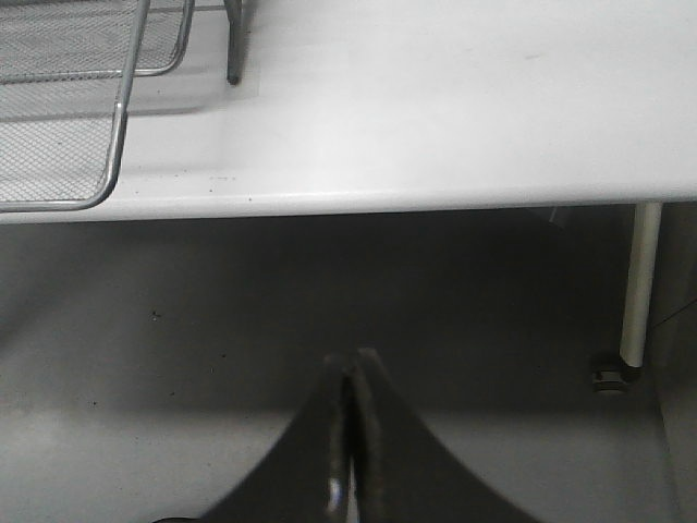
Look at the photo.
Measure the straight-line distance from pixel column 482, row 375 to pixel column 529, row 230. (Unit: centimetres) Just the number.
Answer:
32.5
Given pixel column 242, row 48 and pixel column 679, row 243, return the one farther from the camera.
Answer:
pixel column 679, row 243
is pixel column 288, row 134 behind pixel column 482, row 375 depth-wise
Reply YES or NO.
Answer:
NO
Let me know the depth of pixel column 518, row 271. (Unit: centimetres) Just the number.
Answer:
110.3
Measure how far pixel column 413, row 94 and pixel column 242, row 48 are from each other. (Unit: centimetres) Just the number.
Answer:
15.6
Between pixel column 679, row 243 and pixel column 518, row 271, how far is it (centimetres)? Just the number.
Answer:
35.5
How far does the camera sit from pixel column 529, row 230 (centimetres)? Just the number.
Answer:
113.5
